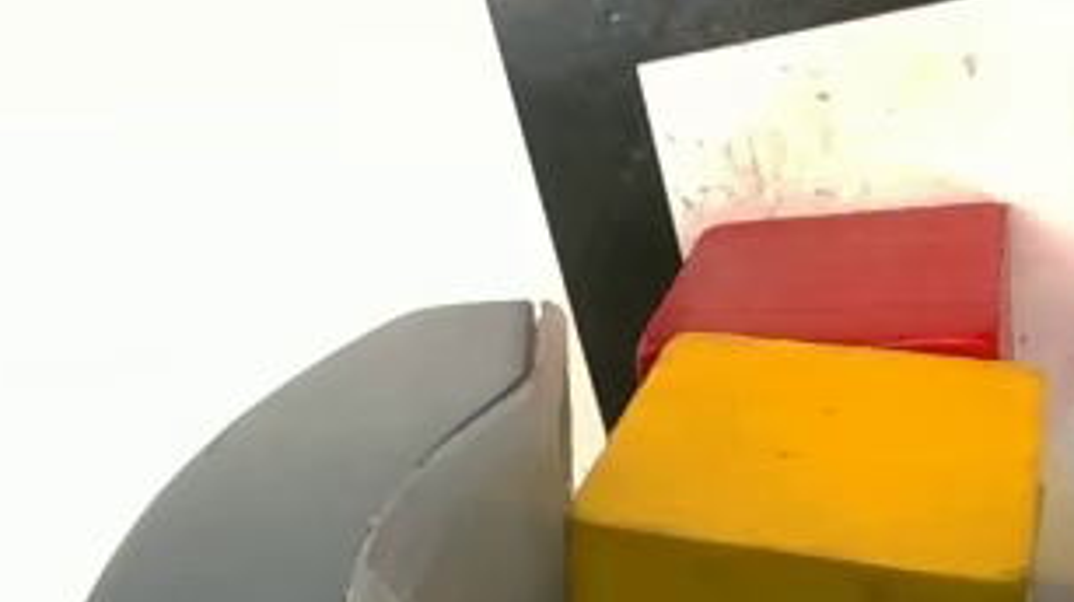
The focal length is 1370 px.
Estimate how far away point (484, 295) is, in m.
0.204
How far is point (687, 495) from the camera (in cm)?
11.7
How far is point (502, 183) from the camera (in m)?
0.195
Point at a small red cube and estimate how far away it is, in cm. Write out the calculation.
Position in the image: (862, 278)
Endpoints: (669, 296), (1005, 280)
Size in the image = sqrt((1005 - 669)^2 + (296 - 280)^2) = 336 px
Actual size ≈ 3.9 cm
Depth = focal length * actual size / size in the image = 1370 * 3.9 / 336 = 15.9 cm
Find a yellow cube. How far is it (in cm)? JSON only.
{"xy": [799, 516], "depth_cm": 11.3}
